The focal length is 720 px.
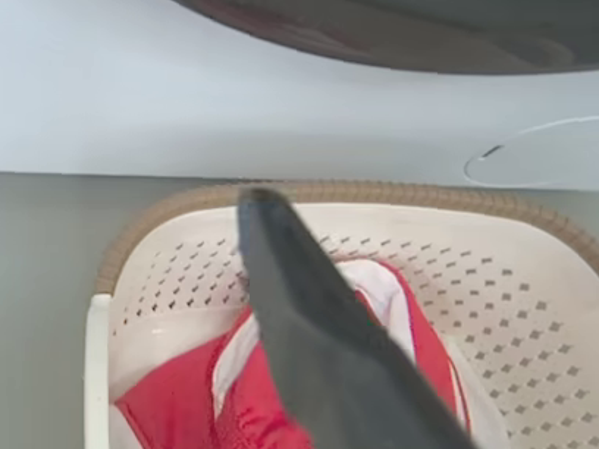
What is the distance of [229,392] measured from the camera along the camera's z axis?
0.419 m

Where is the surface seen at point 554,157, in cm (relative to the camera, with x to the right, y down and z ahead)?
(16.9, -4.9, 55.1)

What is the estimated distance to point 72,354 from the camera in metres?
0.448

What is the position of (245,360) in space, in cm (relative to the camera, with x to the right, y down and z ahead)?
(-3.1, 7.4, 41.8)

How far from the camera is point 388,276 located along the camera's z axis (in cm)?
46.2

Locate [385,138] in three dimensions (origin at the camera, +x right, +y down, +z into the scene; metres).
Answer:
(0.052, -0.055, 0.480)

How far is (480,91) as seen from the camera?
438 millimetres

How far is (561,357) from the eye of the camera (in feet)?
1.547

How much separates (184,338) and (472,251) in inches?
7.08

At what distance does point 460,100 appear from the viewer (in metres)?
0.444

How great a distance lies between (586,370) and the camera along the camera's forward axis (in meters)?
0.460

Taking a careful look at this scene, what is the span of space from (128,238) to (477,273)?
0.751 ft

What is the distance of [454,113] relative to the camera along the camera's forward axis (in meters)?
0.462

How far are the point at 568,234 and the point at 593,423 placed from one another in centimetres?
10.3

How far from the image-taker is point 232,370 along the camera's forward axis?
42.5cm
